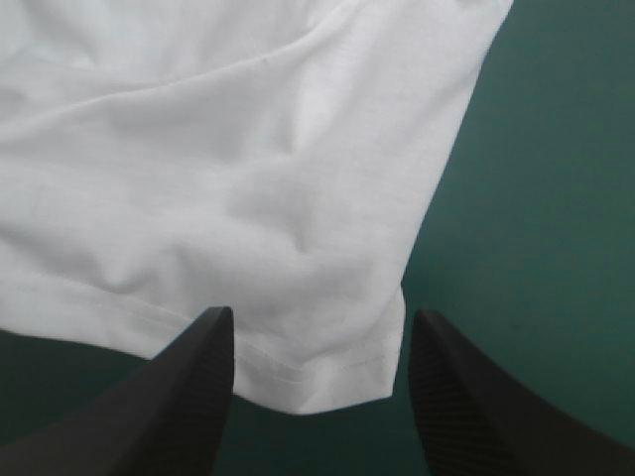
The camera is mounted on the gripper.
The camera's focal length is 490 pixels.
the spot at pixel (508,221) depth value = 0.185 meters
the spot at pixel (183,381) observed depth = 0.084 meters
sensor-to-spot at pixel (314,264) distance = 0.183 meters
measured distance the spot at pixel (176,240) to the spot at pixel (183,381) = 0.105 meters
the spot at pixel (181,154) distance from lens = 0.185 meters
